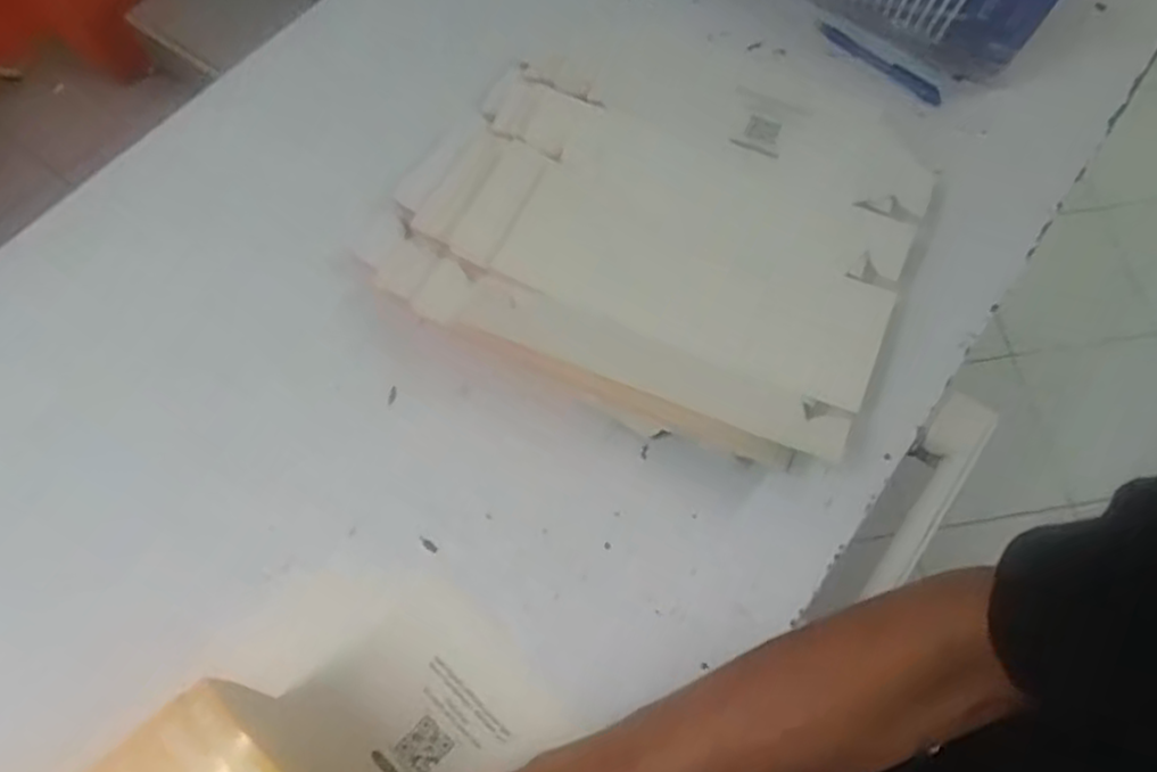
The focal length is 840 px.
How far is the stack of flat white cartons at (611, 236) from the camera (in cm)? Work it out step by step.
Edges: (408, 173), (888, 332)
True size ~ 40.0 cm
Size in the image = sqrt((888 - 408)**2 + (332 - 173)**2) = 506 px
Distance from the camera = focal length * true size / size in the image = 840 * 40.0 / 506 = 66.4 cm
